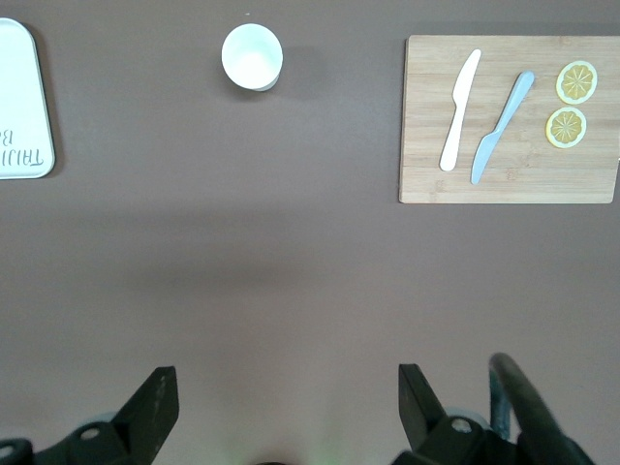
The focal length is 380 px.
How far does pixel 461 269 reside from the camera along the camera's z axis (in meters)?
0.607

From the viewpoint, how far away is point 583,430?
66.9 centimetres

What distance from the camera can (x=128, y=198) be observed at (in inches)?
22.86

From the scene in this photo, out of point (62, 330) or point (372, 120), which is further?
point (62, 330)

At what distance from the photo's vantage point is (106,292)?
0.611 m

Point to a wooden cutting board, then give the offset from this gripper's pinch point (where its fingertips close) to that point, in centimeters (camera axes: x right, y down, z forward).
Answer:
(425,174), offset (18.1, -14.9, 39.9)

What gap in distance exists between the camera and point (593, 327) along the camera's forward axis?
62.8cm

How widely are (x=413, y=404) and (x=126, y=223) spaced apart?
57.2cm

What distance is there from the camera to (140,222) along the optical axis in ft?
1.930

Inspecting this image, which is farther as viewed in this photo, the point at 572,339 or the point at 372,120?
the point at 572,339

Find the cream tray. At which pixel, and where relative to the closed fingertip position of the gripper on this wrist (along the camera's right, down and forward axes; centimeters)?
(20, 117), offset (-42.3, -23.3, 38.9)

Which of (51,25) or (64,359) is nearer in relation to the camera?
(51,25)

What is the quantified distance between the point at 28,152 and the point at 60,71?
0.132 meters

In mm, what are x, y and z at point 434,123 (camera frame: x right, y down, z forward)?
(179, -162, 547)

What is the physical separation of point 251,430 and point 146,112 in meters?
0.560

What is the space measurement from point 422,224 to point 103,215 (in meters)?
0.503

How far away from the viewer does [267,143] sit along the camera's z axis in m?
0.566

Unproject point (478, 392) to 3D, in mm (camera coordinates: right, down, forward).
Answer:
(291, 278, 652)

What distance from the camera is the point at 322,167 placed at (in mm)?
574
